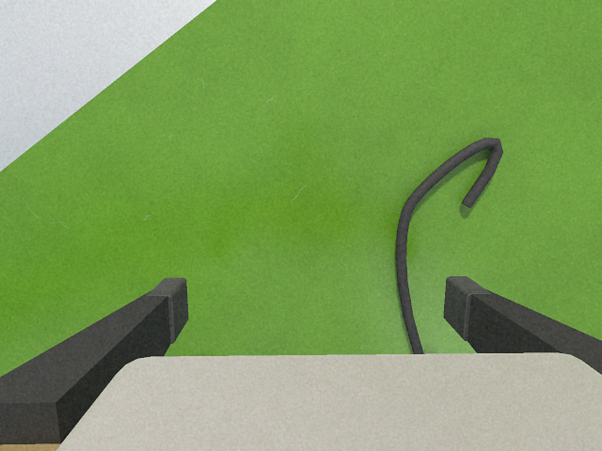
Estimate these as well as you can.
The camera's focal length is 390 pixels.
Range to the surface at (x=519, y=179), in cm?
Approximately 18.5 centimeters.
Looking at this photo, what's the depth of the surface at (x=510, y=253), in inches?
Looks like 7.6 inches.
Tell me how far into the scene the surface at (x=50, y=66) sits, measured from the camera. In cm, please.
Estimated at 17.6 centimeters.
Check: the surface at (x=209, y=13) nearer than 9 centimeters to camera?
no
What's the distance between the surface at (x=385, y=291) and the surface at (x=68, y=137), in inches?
approx 6.6 inches
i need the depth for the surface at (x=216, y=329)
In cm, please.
Roughly 20.1 centimeters from the viewpoint.
